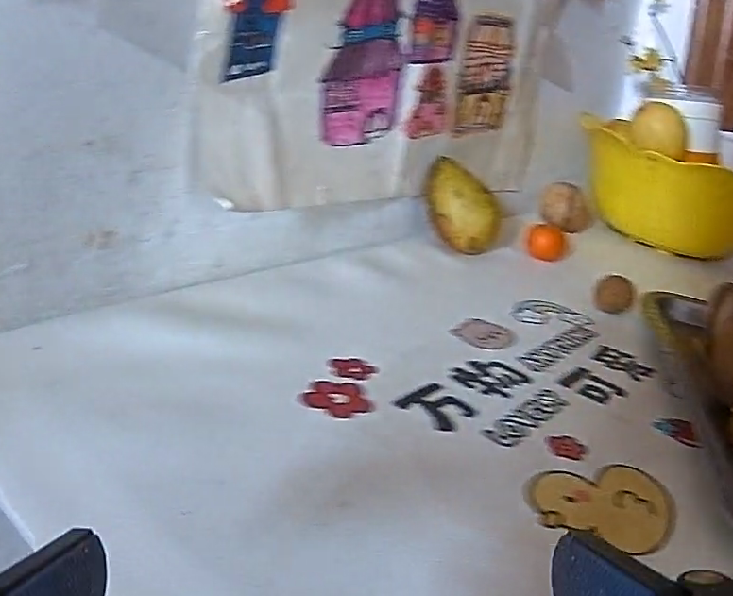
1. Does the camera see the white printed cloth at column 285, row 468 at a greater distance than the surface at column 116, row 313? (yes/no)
No
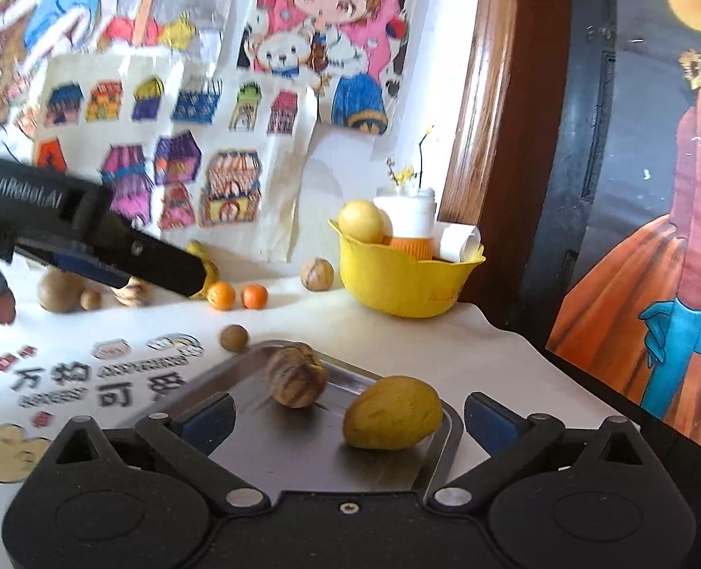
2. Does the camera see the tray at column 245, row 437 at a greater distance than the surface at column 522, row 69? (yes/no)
No
